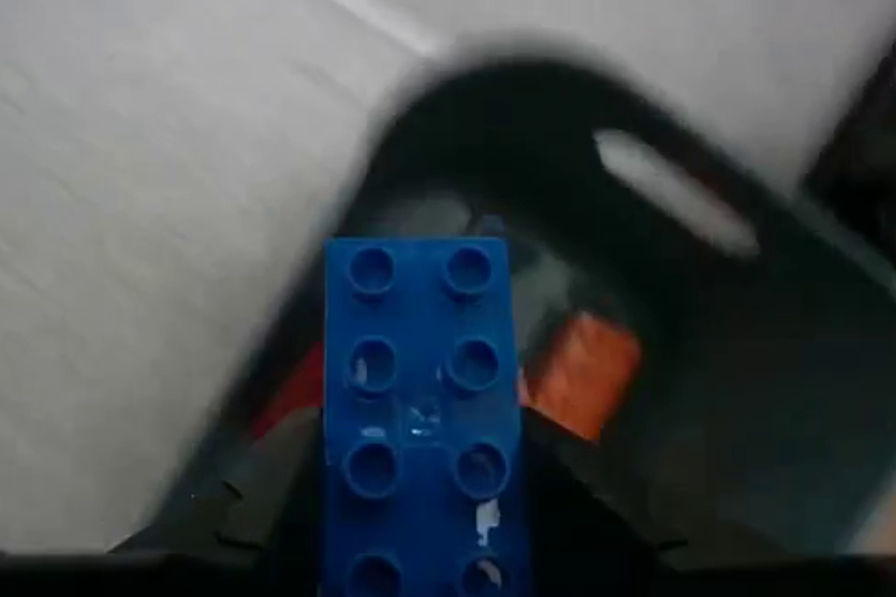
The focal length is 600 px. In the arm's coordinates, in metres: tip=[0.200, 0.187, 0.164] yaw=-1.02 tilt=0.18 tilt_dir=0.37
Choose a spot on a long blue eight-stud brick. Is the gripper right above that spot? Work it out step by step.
Long blue eight-stud brick: pixel (418, 437)
Where the gripper would land: (423, 431)
Gap right in the image ≈ -0.002 m
Gap up in the image ≈ 0.005 m
Image right, in the arm's axes = (cos(yaw), sin(yaw)) = (cos(-1.02), sin(-1.02)) = (0.523, -0.852)
Image up, in the arm's axes = (-sin(yaw), cos(yaw)) = (0.852, 0.523)
Move = gap right × image right + gap up × image up = -0.002 × (0.523, -0.852) + 0.005 × (0.852, 0.523) = (0.003, 0.004) m
Target = tip + move = (0.200, 0.187) + (0.003, 0.004) = (0.203, 0.191) m
Length of the move = √(0.003² + 0.004²) = 0.005 m
Lined up (within 0.02 m)? 0.005 < 0.02, so yes
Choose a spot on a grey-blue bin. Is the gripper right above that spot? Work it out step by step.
Grey-blue bin: pixel (805, 362)
Where the gripper would land: (423, 431)
Gap right in the image ≈ 0.152 m
Gap up in the image ≈ -0.011 m (measured parallel to the ground, though from here the point appears above the landing spot)
Image right, in the arm's axes = (cos(yaw), sin(yaw)) = (cos(-1.02), sin(-1.02)) = (0.523, -0.852)
Image up, in the arm's axes = (-sin(yaw), cos(yaw)) = (0.852, 0.523)
Move = gap right × image right + gap up × image up = 0.152 × (0.523, -0.852) + (-0.011) × (0.852, 0.523) = (0.070, -0.135) m
Target = tip + move = (0.200, 0.187) + (0.070, -0.135) = (0.270, 0.052) m
Length of the move = √(0.070² + (-0.135)²) = 0.152 m
Lined up (within 0.02 m)? 0.152 ≥ 0.02, so no
